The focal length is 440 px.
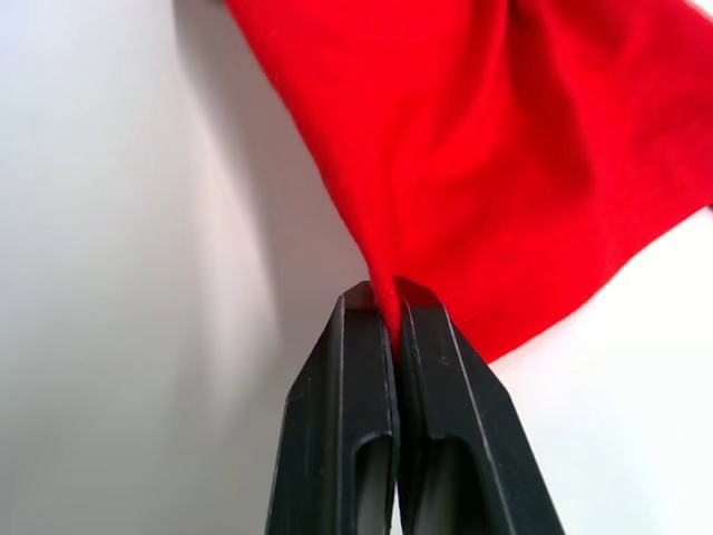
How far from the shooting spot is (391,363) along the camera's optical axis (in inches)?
2.52

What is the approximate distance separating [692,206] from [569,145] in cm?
5.3

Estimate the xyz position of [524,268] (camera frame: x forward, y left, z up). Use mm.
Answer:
(120, -46, -1)

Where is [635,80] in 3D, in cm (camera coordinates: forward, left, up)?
(16.1, -10.4, 6.9)

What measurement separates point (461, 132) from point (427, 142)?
0.049 feet

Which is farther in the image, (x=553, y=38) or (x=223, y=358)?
(x=553, y=38)

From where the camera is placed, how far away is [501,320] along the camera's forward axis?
11.2 cm

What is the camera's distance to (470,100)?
13.8cm

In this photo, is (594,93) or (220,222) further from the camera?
(594,93)

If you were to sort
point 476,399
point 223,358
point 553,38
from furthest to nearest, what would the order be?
1. point 553,38
2. point 223,358
3. point 476,399

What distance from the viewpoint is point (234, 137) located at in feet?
0.373

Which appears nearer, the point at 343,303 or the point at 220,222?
the point at 343,303

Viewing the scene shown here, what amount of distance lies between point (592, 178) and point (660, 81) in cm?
6.1

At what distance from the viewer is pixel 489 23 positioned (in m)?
0.153

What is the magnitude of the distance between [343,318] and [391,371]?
0.044ft

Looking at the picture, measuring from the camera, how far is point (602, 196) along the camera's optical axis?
0.141m

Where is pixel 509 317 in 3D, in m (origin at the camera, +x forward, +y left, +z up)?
(0.113, -0.040, -0.014)

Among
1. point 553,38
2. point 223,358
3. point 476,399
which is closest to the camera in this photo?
point 476,399

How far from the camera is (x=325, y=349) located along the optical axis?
0.068m

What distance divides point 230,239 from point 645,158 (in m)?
0.149

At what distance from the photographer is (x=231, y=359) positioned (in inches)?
4.03

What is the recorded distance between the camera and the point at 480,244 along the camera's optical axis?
0.119 metres

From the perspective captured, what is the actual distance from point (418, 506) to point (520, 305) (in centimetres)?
6.7
